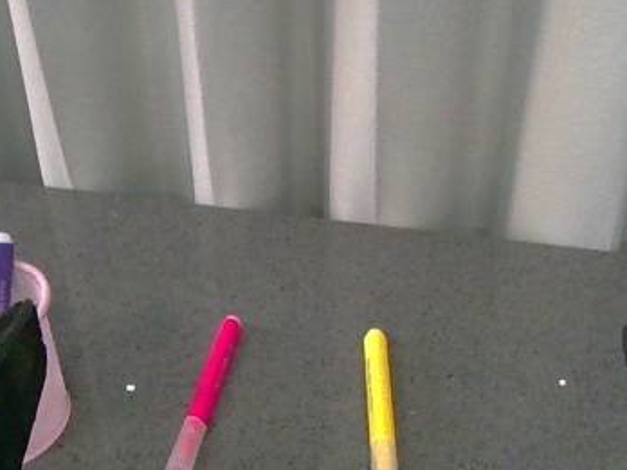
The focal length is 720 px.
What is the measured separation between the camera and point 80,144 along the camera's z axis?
0.686m

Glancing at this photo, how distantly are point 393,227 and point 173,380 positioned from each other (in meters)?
0.256

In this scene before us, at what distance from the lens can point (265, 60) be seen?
2.027 ft

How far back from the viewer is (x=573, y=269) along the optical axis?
61.1 cm

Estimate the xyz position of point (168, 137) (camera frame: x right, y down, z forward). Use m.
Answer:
(-0.146, -0.098, 0.709)

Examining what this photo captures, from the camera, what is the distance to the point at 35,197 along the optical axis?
698 millimetres

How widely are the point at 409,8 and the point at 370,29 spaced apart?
34 mm

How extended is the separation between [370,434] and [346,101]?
0.280 meters

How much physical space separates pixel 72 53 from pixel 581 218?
470mm

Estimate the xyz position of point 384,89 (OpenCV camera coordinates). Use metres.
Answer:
(0.057, -0.118, 0.577)

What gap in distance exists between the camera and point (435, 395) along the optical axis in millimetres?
490

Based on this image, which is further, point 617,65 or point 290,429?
point 617,65

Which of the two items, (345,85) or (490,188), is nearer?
(345,85)

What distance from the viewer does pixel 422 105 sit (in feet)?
1.951

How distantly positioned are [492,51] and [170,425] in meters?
0.375

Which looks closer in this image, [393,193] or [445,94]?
[445,94]

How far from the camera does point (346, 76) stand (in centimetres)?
59.4

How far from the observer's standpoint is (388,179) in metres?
0.633

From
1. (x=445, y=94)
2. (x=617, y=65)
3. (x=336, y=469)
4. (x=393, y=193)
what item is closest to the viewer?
(x=336, y=469)

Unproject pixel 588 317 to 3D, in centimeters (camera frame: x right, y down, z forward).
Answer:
(20.6, 6.1, 56.0)

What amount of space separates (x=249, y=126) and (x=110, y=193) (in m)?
0.165

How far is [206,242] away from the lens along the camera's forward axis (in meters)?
0.640

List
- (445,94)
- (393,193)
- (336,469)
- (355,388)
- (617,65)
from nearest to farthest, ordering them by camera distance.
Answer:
(336,469)
(355,388)
(617,65)
(445,94)
(393,193)
